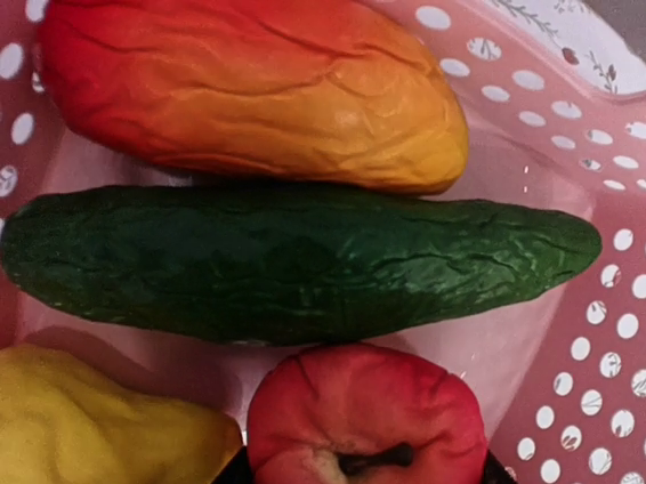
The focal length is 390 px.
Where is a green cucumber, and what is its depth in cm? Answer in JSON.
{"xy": [297, 263], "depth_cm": 7.9}
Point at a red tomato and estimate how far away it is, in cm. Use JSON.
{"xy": [365, 445], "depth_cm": 7.6}
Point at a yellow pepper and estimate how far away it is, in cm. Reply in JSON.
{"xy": [103, 457], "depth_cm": 6.9}
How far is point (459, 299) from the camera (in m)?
0.09
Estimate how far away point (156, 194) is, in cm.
7.6
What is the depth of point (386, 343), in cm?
13.3
